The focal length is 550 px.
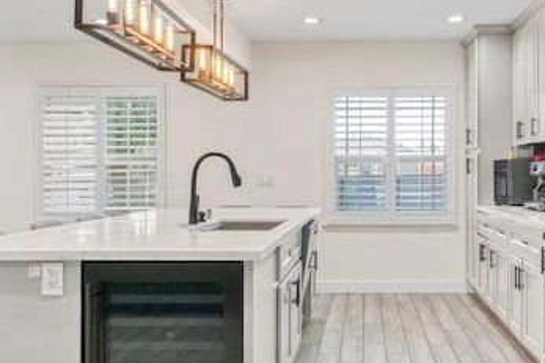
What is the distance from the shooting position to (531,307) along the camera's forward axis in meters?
3.15

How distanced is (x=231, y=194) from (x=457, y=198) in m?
2.38

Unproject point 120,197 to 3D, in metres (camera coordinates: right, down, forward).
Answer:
(-1.56, 0.16, 6.09)

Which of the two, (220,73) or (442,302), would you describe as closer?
(220,73)

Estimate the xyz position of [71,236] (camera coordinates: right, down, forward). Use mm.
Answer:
(-885, 247, 2655)

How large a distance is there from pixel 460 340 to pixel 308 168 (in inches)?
98.8

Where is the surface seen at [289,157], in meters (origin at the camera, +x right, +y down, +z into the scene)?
(0.20, -0.25, 5.81)

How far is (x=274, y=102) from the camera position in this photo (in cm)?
584

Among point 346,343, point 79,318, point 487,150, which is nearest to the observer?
point 79,318

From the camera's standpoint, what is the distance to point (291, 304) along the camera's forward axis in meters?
3.09

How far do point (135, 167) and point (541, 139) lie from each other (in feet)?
13.3

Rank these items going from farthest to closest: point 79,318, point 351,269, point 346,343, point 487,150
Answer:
point 351,269
point 487,150
point 346,343
point 79,318

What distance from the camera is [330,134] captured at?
18.8 ft

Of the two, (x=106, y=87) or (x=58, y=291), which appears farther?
(x=106, y=87)

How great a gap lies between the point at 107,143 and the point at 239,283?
14.1 feet

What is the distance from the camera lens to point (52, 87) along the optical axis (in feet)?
20.1

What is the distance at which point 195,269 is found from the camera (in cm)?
219

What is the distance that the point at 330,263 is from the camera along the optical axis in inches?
225

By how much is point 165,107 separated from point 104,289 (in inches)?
154

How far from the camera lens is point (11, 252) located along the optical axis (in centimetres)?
221

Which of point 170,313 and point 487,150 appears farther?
point 487,150

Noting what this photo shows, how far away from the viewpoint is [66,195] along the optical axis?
6.14 meters

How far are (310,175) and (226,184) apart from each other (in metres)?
0.88
